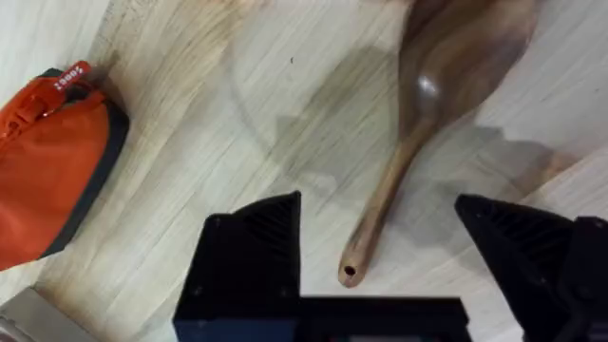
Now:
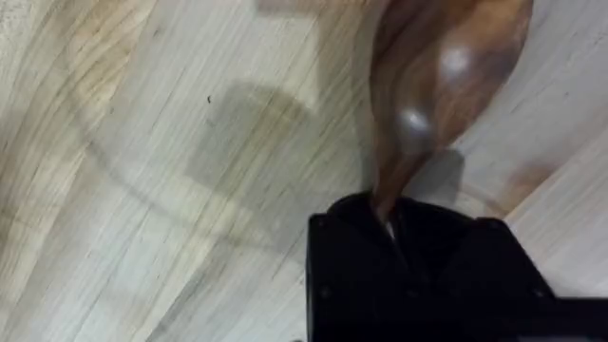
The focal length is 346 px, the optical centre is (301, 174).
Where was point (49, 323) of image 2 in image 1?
[149, 219]
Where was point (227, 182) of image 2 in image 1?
[294, 128]
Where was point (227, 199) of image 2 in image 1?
[292, 142]
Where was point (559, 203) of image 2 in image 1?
[581, 192]
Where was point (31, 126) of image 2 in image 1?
[167, 66]
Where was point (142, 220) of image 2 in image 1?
[228, 149]
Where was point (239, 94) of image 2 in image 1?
[315, 58]
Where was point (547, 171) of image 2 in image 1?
[572, 159]
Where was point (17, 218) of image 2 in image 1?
[144, 134]
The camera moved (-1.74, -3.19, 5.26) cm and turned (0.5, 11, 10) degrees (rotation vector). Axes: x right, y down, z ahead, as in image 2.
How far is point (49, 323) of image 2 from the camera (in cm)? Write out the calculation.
In image 1: (149, 219)
Lens distortion: small
Without the rotation = (149, 219) rotated by (-0.5, -11, -10) degrees = (73, 262)
Parallax in y = 262 − 323 = -61 px
Pixels from centre = 262 − 174 = 88 px
Depth = (focal length × move down − pixels from centre × move ahead) ÷ parallax = (346 × (-3.19) − 88 × 5.26) ÷ (-61) = (-1103.74 − 462.88) ÷ (-61) = -1566.62 ÷ (-61) = 25.7 cm
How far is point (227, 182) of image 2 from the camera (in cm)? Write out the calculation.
In image 1: (294, 128)
Lens distortion: small
Without the rotation = (294, 128) rotated by (-0.5, -11, -10) degrees = (219, 138)
Parallax in y = 138 − 182 = -44 px
Pixels from centre = 138 − 174 = -36 px
Depth = (focal length × move down − pixels from centre × move ahead) ÷ parallax = (346 × (-3.19) − (-36) × 5.26) ÷ (-44) = (-1103.74 − (-189.36)) ÷ (-44) = -914.38 ÷ (-44) = 20.8 cm
